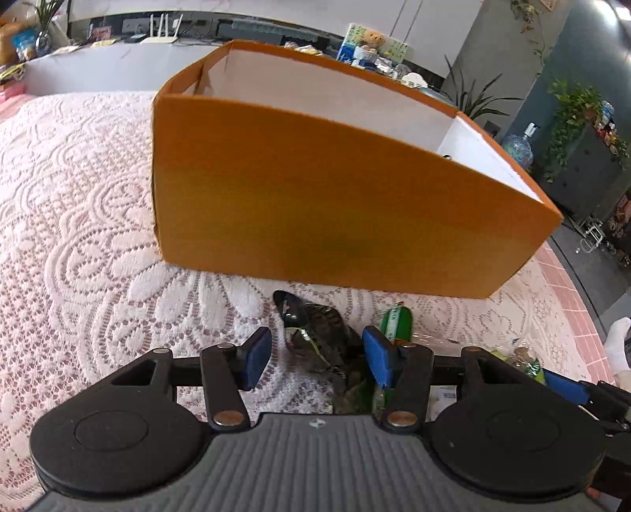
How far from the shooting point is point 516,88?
158.5 centimetres

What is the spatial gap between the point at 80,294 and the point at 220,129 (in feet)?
0.457

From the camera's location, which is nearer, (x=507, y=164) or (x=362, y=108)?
(x=507, y=164)

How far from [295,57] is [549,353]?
42.9 centimetres

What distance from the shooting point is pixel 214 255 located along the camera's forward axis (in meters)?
0.178

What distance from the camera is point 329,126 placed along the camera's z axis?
0.120m

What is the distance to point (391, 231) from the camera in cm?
17.5

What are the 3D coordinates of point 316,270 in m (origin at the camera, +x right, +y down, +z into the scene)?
(-0.001, 0.004, 0.199)

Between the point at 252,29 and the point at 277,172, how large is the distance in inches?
71.09

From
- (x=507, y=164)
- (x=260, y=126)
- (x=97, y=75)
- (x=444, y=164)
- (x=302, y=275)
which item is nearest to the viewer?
(x=260, y=126)

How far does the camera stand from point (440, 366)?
0.089 m

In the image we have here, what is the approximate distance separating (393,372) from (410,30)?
2.007 meters

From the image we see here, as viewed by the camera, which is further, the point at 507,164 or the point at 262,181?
the point at 507,164

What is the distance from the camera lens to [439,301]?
24.0 cm

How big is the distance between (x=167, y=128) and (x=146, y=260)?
0.103 meters

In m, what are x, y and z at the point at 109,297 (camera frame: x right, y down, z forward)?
(-0.132, 0.021, 0.153)

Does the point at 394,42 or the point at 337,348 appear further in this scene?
the point at 394,42

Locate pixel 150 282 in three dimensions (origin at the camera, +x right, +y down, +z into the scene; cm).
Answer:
(-10.9, 1.2, 17.0)

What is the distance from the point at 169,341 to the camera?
0.151m

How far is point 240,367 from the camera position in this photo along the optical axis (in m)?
0.097

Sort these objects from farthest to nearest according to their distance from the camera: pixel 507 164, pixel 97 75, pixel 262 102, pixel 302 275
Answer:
pixel 97 75, pixel 262 102, pixel 507 164, pixel 302 275

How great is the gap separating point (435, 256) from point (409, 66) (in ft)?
6.297

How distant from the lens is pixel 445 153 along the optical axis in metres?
0.345
